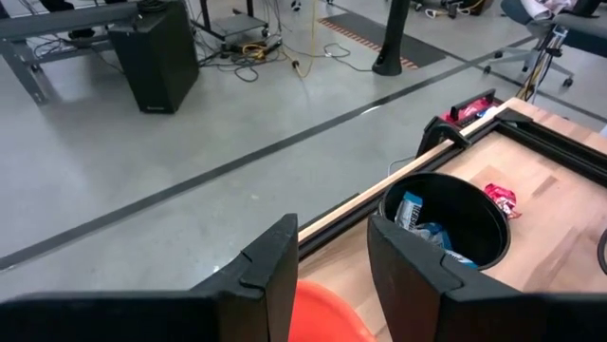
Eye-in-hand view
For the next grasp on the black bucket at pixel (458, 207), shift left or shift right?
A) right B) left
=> A
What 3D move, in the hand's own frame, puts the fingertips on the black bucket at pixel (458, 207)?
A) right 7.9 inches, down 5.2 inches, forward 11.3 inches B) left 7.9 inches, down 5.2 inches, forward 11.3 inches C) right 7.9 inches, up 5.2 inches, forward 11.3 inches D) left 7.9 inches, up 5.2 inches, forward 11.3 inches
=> A
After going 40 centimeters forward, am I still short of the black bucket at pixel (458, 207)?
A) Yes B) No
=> B
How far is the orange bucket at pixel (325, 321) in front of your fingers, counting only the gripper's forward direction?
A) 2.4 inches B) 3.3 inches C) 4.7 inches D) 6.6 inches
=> C
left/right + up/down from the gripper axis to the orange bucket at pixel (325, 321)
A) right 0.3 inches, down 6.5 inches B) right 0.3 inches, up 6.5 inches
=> A
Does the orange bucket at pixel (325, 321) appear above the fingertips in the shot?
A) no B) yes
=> A
